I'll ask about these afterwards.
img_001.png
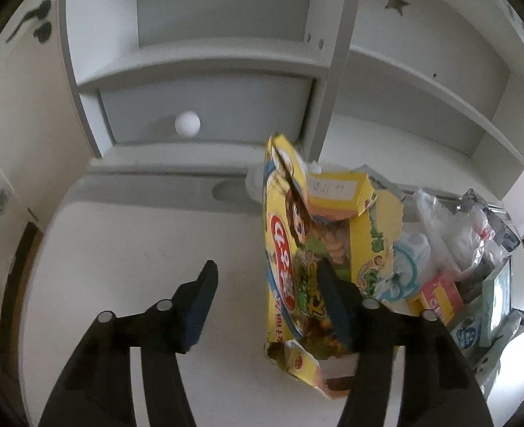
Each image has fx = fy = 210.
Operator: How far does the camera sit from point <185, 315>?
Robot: Depth: 7.3 cm.
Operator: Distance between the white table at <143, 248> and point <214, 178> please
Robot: Around 9.8 cm.
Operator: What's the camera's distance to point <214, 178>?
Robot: 20.9 cm or so.
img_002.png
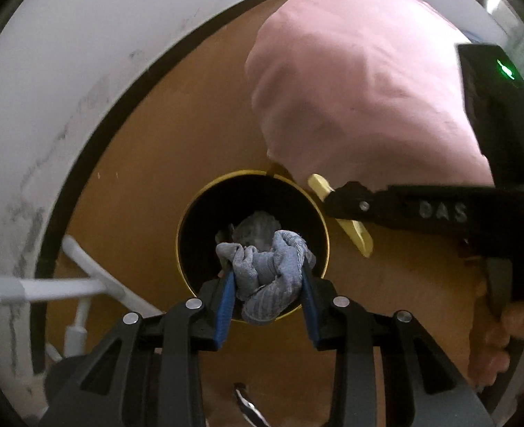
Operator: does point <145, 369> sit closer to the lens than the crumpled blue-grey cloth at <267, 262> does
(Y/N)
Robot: Y
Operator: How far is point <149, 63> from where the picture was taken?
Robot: 57.5 cm from the camera.
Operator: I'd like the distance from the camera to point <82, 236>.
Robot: It's 54.0 cm away.
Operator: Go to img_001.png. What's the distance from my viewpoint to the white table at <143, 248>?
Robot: 15.8 cm.
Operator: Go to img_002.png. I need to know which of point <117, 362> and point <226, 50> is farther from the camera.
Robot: I'd go with point <226, 50>.
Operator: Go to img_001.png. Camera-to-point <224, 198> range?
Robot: 19.5 cm from the camera.
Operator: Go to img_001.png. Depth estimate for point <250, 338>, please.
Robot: Maybe 12.6 cm.
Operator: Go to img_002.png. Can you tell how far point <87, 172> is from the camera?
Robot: The camera is 57.4 cm from point <87, 172>.
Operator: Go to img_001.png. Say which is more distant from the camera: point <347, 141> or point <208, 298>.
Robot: That's point <347, 141>.
